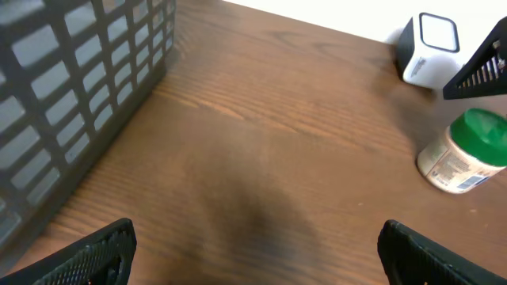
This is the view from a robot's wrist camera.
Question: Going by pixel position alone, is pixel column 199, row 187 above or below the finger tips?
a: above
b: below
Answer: a

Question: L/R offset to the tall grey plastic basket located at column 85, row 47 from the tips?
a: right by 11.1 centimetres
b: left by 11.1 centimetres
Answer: b

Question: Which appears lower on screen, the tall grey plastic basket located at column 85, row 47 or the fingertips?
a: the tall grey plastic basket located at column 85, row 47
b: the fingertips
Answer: b

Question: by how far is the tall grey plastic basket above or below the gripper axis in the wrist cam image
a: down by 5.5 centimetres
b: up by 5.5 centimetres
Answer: b

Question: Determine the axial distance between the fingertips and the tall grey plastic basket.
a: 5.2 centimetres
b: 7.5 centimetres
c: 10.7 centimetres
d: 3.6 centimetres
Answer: c

